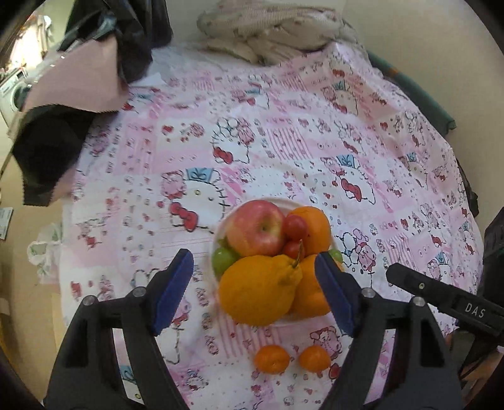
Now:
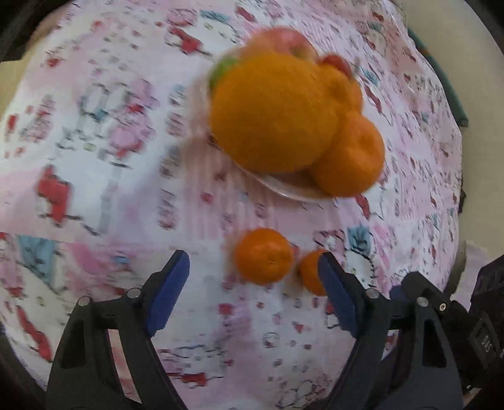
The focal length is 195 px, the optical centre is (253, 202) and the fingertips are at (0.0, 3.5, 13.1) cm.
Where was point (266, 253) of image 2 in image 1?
[271, 360]
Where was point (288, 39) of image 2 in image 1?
[257, 214]
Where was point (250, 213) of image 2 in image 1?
[261, 336]
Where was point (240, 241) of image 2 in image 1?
[256, 354]
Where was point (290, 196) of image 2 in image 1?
[283, 324]
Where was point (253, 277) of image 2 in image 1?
[268, 371]
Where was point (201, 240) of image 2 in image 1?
[234, 357]
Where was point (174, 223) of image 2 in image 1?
[217, 351]
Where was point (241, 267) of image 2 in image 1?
[259, 367]
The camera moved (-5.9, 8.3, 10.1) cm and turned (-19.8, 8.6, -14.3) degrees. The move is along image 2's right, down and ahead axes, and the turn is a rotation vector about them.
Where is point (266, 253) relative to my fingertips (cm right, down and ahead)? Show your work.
Match in image 1: (271, 360)
Lens distortion: too large to triangulate
Depth by eye ≈ 13.1 cm
Right of the camera ≈ 0.9 cm
Down from the camera ≈ 3.6 cm
Offset = (right, down, depth) - fingertips = (0.9, 3.6, 13.1) - (0.0, 3.5, 13.1) = (0.9, 0.1, 0.0) cm
Would closing now pinch that exact spot? yes
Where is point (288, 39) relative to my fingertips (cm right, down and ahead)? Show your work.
Match in image 1: (257, 214)
Lens distortion: too large to triangulate
Depth by eye ≈ 12.9 cm
Right of the camera ≈ 3.2 cm
Down from the camera ≈ -14.9 cm
Offset = (right, down, depth) - fingertips = (3.2, -14.9, 12.9) - (0.0, 3.5, 13.1) = (3.2, -18.4, -0.2) cm
Would closing now pinch that exact spot? no
